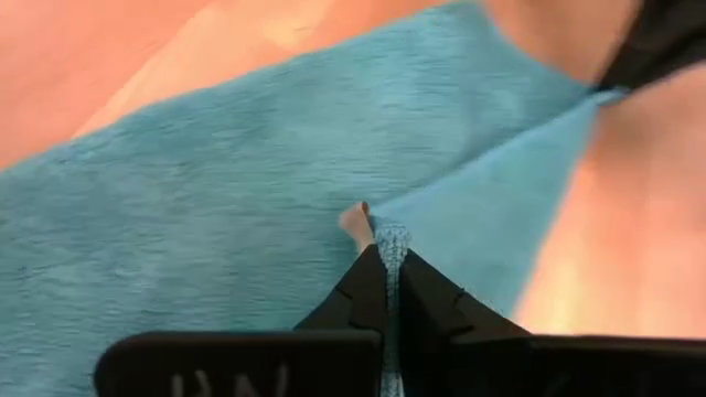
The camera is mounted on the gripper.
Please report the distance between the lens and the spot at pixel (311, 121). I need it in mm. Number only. 165
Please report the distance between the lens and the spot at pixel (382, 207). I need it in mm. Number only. 162
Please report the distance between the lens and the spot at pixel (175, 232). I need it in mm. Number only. 131
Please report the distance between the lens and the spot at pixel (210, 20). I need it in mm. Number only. 164
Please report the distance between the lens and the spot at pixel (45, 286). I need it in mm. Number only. 113
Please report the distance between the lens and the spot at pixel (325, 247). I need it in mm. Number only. 148
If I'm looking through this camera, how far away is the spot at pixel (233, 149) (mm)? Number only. 148
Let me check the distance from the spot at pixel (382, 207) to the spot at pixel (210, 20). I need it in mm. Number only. 118
